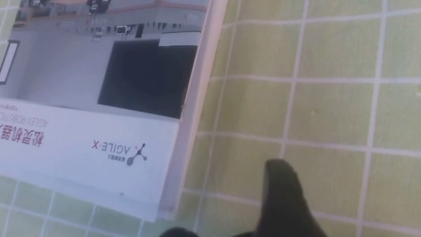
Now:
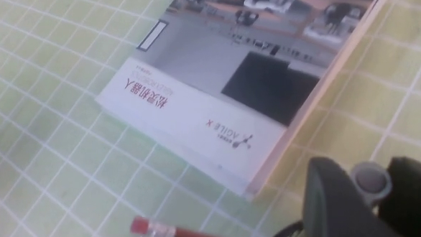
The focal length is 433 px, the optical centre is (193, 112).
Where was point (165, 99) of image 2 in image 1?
[41, 134]
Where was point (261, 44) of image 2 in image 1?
[123, 29]
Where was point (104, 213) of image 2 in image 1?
out of view
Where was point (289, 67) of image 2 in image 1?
[160, 44]
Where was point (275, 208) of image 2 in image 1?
[203, 218]
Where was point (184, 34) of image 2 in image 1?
[40, 47]
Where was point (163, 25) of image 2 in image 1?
[14, 46]
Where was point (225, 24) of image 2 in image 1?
[80, 19]
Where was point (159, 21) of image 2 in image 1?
[9, 43]
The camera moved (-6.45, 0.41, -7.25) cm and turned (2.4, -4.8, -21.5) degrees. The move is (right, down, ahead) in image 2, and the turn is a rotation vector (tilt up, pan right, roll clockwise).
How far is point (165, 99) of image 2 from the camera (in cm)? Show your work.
In image 1: (41, 134)
Lens distortion: small
Corrected for the turn = (41, 134) rotated by (-2.4, 4.8, 21.5) degrees = (79, 102)
Parallax in x = 79 − 165 = -86 px
Pixels from centre = 79 − 193 = -114 px
Depth = (focal length × move right − pixels from centre × move ahead) ÷ parallax = (433 × (-6.45) − (-114) × (-7.25)) ÷ (-86) = (-2792.85 − 826.5) ÷ (-86) = -3619.35 ÷ (-86) = 42.1 cm
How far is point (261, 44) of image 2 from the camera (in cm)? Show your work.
In image 1: (123, 29)
Lens distortion: small
Corrected for the turn = (123, 29) rotated by (-2.4, 4.8, 21.5) degrees = (191, 35)
Parallax in x = 191 − 261 = -70 px
Pixels from centre = 191 − 193 = -2 px
Depth = (focal length × move right − pixels from centre × move ahead) ÷ parallax = (433 × (-6.45) − (-2) × (-7.25)) ÷ (-70) = (-2792.85 − 14.5) ÷ (-70) = -2807.35 ÷ (-70) = 40.1 cm
